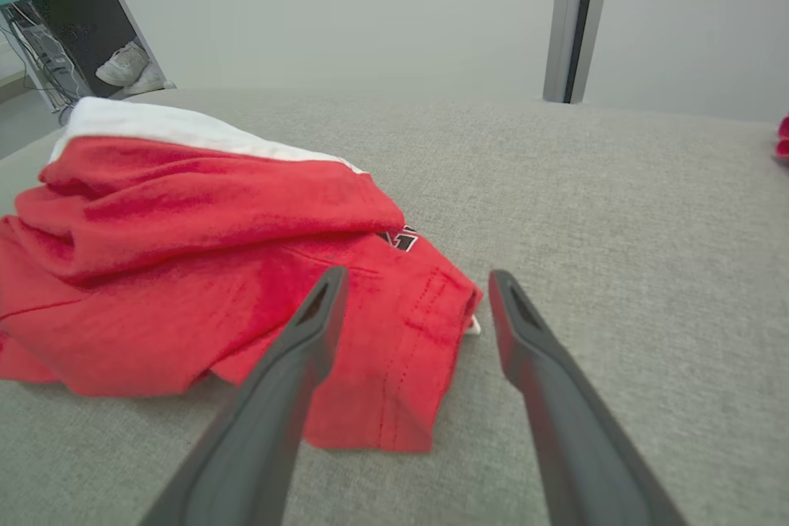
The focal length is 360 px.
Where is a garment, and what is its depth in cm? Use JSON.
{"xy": [185, 225], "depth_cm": 13.5}
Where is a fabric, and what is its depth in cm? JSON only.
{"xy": [698, 272], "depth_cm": 16.2}
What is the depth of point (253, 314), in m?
0.141
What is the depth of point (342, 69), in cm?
70.0
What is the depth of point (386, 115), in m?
0.324
